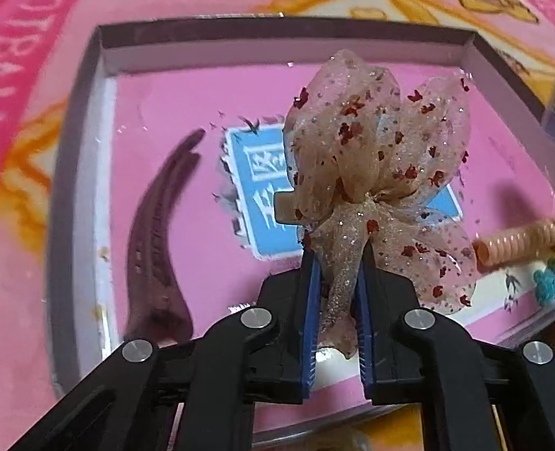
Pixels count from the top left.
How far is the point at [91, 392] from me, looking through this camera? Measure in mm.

Approx. 63 mm.

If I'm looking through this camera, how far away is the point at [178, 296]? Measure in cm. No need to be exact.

Approx. 14 cm.

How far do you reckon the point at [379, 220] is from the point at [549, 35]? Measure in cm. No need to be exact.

Approx. 51 cm.

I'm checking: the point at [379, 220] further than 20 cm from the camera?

No.

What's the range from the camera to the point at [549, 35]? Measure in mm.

Approx. 387 mm.

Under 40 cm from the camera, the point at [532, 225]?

Yes.

